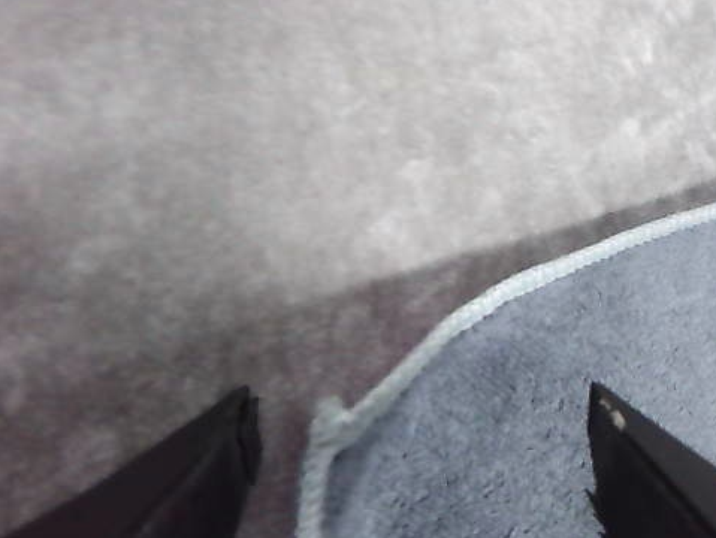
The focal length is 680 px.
Judging by depth only, is the point at [213, 100] nearer to the viewer than the point at [568, 47]? yes
Which of these two is further from the camera: the point at [419, 224], the point at [73, 253]? Tell me briefly. The point at [419, 224], by depth.
Along the viewing direction, how far away is the point at [220, 360]? Tell me briefly. Maybe 13.0 centimeters.
What's the camera depth reading for the point at [299, 392]? Answer in a sentence. It's about 13.8 centimeters away.
Between the point at [220, 360] and the point at [299, 392], what's the distance? Tell me briefly. ~1.8 centimeters
camera to the point at [301, 262] distance pls
Tell me briefly. Close to 14.1 centimeters.
